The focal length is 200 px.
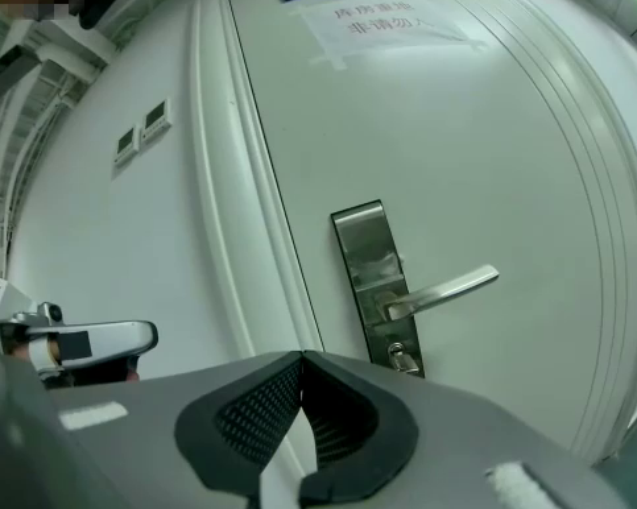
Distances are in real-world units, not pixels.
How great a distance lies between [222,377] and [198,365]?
0.309 meters

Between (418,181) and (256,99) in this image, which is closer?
(418,181)

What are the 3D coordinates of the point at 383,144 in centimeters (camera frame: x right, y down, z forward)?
(9.3, -15.4, 25.5)

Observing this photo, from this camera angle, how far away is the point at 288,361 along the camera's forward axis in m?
0.095

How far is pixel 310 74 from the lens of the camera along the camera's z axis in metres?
0.270

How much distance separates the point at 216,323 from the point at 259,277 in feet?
0.370

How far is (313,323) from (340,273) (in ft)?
0.256

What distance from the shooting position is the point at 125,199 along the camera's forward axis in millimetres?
322

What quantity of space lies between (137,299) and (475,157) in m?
0.649

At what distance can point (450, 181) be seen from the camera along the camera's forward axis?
0.793 feet

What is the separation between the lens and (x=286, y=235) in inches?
10.65

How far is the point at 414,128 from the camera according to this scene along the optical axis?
0.248 meters

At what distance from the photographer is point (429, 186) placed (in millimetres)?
246

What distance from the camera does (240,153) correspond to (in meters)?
0.274

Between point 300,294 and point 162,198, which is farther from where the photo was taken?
point 162,198

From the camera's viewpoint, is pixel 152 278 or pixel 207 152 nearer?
pixel 207 152

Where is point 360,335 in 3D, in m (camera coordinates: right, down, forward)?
(0.057, 0.108, 0.255)

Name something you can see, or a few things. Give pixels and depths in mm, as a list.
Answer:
- lock plate (372, 281): 247 mm
- key (404, 358): 238 mm
